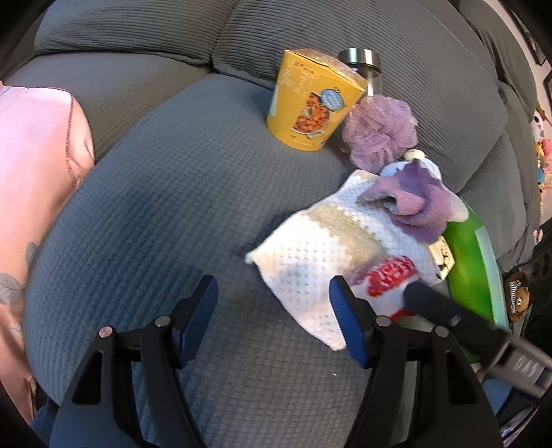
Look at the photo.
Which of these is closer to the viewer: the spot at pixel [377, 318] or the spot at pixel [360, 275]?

The spot at pixel [377, 318].

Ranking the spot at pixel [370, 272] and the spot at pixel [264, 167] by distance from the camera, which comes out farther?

The spot at pixel [264, 167].

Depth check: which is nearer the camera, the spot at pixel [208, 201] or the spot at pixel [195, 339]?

The spot at pixel [195, 339].

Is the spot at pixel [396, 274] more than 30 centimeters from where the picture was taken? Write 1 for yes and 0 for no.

0

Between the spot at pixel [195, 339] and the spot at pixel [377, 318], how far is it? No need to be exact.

7 centimeters.

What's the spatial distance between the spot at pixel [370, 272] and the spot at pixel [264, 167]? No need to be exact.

15 centimeters.

